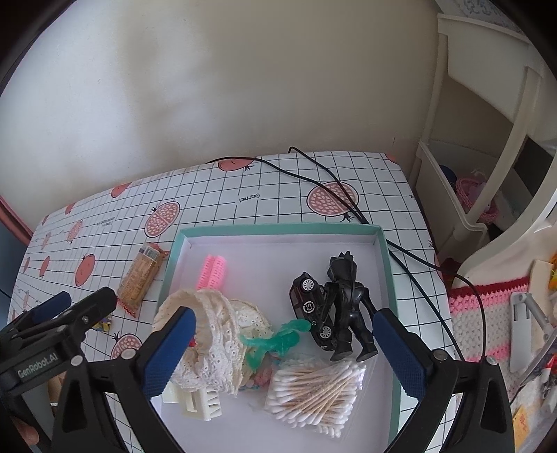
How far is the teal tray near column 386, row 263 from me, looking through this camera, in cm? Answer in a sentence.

From the lens, the teal tray near column 386, row 263 is about 20.4 centimetres away.

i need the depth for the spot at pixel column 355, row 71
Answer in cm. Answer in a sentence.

The estimated depth of the spot at pixel column 355, row 71 from the camera is 28.2 centimetres.

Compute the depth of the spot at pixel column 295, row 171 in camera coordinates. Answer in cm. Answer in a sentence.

The distance from the camera to the spot at pixel column 295, row 171 is 31.4 centimetres.

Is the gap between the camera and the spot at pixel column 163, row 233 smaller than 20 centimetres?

nope

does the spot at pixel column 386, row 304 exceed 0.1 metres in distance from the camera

yep

